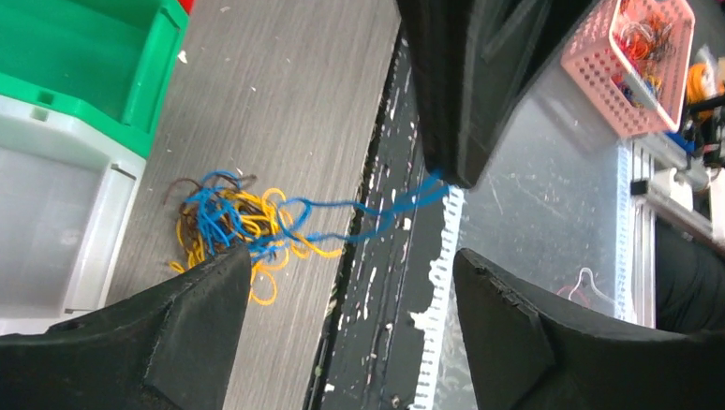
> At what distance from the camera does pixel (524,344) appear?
The camera is 0.086 m from pixel (524,344).
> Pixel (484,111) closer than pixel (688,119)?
yep
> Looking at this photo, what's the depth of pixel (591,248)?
Close to 0.611 m.
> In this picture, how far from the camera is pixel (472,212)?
Somewhere near 0.489 m.
